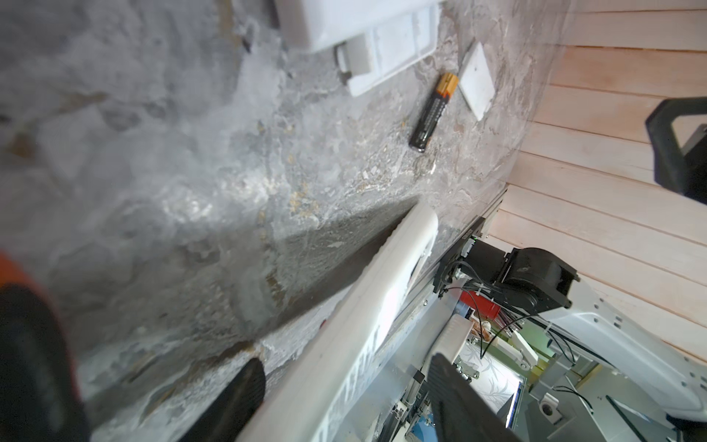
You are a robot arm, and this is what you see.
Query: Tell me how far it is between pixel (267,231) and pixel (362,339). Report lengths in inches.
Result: 2.1 inches.
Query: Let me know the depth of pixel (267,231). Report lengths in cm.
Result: 9.5 centimeters.
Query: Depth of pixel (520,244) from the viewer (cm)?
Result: 68.1 centimeters.
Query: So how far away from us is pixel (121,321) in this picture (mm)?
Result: 69 millimeters.
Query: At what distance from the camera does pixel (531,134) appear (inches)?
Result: 23.1 inches.
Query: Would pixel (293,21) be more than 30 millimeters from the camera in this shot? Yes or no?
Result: Yes.
